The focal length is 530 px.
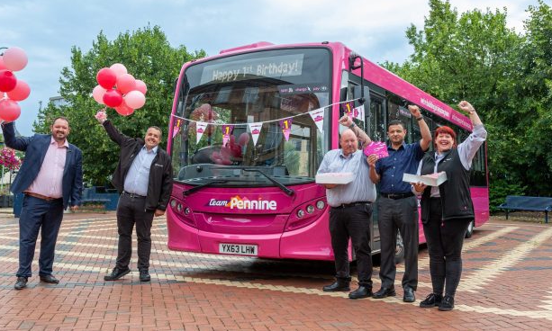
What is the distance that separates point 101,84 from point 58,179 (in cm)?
142

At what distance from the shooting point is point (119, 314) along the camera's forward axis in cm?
492

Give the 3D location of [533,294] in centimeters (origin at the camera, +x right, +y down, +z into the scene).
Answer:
(302, 151, 616)

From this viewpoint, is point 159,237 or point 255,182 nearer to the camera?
point 255,182

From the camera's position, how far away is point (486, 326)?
15.1ft

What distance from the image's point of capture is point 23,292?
5.90m

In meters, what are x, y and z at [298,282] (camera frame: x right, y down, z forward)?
(0.29, 1.51, 6.76)

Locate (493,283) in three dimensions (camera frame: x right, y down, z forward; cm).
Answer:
(283, 154, 682)

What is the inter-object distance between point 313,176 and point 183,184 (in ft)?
6.03

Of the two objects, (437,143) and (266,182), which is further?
(266,182)

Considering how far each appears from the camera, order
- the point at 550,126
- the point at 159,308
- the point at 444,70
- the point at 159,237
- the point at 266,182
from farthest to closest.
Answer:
the point at 444,70
the point at 550,126
the point at 159,237
the point at 266,182
the point at 159,308

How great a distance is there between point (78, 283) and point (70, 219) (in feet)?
41.7

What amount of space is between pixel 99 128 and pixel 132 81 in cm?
1670

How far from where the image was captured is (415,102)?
915 cm

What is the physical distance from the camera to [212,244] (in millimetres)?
6788

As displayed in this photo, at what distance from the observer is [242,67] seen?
280 inches

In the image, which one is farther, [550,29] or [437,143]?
[550,29]

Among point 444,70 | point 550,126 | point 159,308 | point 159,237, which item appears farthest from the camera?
point 444,70

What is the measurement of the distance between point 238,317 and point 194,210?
236cm

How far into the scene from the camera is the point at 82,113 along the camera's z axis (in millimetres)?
23271

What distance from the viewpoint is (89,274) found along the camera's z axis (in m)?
7.25

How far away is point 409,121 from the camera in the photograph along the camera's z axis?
8.63 m

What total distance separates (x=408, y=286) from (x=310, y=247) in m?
1.26
